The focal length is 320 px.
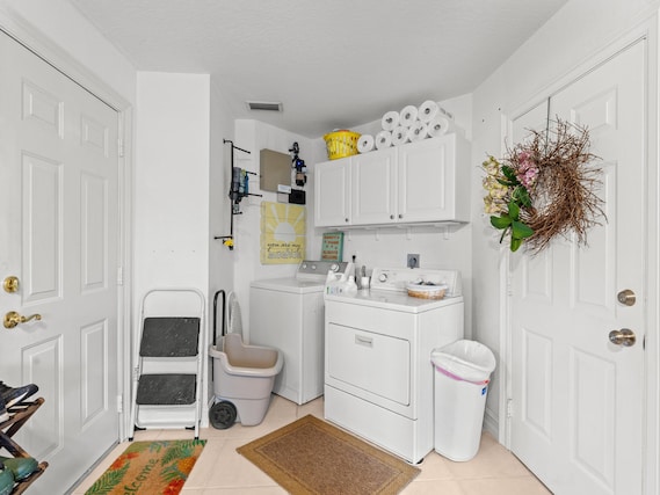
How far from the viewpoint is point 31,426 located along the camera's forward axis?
57.1 inches

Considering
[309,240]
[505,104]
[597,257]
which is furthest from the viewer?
[309,240]

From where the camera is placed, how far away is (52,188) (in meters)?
1.57

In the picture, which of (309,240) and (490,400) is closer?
(490,400)

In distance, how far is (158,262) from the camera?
219 cm

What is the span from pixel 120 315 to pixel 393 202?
2084 millimetres

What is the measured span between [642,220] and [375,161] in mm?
1751

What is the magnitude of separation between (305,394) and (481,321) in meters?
1.48

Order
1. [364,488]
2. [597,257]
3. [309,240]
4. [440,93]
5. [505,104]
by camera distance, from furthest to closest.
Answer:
[309,240], [440,93], [505,104], [364,488], [597,257]

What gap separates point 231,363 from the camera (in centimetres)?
255

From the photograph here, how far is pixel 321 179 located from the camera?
300 centimetres

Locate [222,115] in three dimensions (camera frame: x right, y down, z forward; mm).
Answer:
(-851, -1046, 2523)

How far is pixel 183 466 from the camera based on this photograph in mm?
1838

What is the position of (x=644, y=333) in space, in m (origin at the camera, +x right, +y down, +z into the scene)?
(1.19, 0.33, 1.19)

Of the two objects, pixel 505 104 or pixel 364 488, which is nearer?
pixel 364 488

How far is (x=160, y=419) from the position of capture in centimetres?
219

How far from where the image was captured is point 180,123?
7.22 ft

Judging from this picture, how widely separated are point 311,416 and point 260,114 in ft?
8.43

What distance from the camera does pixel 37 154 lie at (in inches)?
58.2

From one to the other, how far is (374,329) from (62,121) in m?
2.05

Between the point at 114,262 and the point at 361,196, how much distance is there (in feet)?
6.08

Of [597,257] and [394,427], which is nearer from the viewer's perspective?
[597,257]

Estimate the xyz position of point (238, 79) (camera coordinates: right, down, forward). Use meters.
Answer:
(-0.66, -1.21, 2.30)
